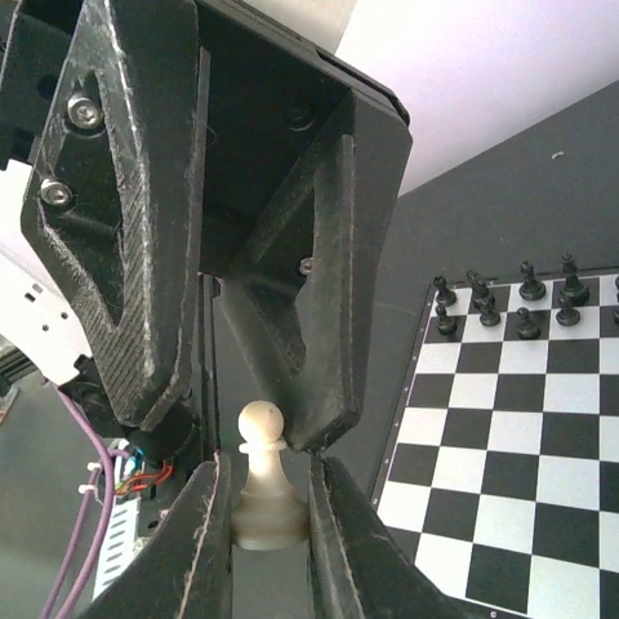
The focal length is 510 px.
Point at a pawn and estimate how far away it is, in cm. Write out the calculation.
Location: (268, 519)
Endpoints: (270, 402), (270, 550)
Size in pixels = 550 - 402 = 148 px
True size ≈ 2.6 cm
Distance = focal length * true size / size in pixels = 510 * 2.6 / 148 = 9.0 cm
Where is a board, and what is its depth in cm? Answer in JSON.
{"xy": [524, 482], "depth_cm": 30.8}
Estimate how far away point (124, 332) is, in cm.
8.6
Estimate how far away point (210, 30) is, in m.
0.105
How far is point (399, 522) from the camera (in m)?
0.331
